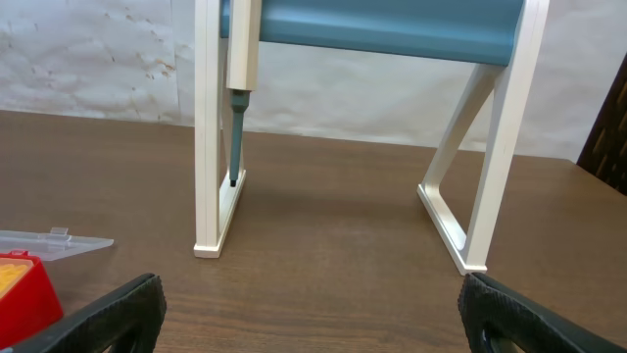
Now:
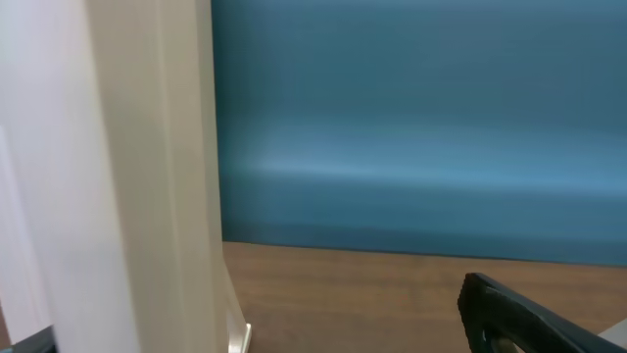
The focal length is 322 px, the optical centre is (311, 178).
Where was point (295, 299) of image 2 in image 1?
[274, 166]
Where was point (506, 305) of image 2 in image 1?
on the gripper
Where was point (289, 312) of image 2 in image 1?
[270, 170]
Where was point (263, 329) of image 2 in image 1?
[254, 176]
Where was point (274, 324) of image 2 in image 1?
[261, 174]
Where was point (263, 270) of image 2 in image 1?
[253, 154]
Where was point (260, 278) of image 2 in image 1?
[251, 157]
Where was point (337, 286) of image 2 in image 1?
[301, 163]
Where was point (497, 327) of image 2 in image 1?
on the gripper
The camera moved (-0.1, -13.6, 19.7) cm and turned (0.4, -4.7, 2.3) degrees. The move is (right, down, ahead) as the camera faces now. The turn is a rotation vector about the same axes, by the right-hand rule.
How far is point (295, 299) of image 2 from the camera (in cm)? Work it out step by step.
In image 1: (274, 166)
Lens distortion: small
Without the rotation = (274, 166) rotated by (-0.4, 4.7, -2.3) degrees = (300, 169)
Disparity in y = 169 - 299 = -130 px
Pixels from centre = 169 - 178 = -9 px
Depth = (focal length × move down - pixels from centre × move ahead) / disparity = (322 × (-13.6) - (-9) × 19.7) / (-130) = (-4379.2 - (-177.3)) / (-130) = -4201.9 / (-130) = 32.3 cm
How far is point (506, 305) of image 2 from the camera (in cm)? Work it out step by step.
In image 1: it moves with the camera, so can't triangulate
Depth by eye ≈ 7.8 cm
